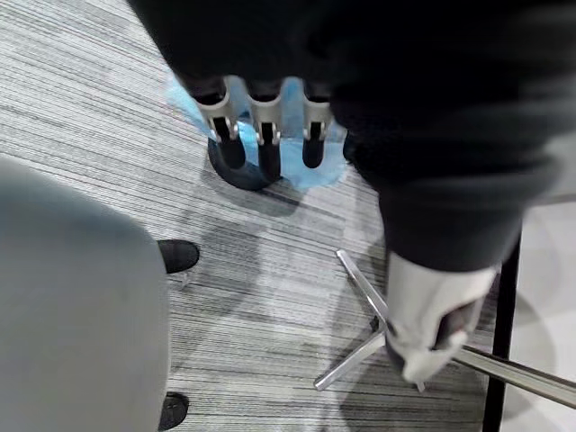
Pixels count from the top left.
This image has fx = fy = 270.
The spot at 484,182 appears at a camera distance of 4.9 cm.
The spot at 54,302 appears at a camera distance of 13.8 cm.
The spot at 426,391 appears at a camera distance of 75.2 cm.
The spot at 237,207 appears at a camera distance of 59.6 cm.
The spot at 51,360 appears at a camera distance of 13.2 cm.
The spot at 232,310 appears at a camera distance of 57.8 cm.
